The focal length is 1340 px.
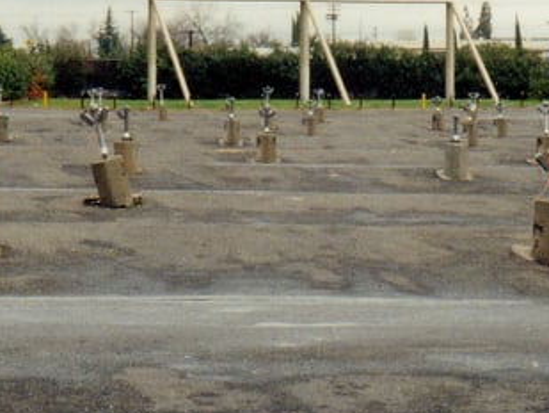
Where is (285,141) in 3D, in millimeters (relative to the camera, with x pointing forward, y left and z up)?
(35437, -284, 1716)

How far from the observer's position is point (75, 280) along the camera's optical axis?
15.2 m

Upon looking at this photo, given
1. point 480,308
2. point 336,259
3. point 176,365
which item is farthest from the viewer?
point 336,259

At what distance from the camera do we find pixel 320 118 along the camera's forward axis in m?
42.8

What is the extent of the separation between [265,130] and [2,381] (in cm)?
2084

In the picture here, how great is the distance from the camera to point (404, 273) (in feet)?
52.7

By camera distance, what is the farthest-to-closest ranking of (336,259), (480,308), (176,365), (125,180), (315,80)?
(315,80)
(125,180)
(336,259)
(480,308)
(176,365)

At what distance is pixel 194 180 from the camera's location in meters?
25.1

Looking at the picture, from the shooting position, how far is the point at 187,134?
3762cm

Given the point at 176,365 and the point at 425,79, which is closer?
the point at 176,365

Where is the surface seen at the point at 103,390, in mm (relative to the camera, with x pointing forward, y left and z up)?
(9143, 1136, -1221)

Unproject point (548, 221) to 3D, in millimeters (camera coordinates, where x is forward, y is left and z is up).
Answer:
(16006, -3278, -182)

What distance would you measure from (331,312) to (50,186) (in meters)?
11.1

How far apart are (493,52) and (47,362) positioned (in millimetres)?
63563

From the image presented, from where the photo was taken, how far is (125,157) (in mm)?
24655

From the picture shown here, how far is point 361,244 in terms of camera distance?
17608 millimetres

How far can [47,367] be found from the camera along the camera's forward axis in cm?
986

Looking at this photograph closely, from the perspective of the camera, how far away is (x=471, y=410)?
8.69 metres

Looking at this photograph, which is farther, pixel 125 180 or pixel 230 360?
pixel 125 180

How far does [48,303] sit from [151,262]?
2.72 meters

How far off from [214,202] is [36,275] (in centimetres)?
641

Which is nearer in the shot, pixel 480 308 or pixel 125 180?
pixel 480 308

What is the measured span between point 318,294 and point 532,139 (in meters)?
23.6
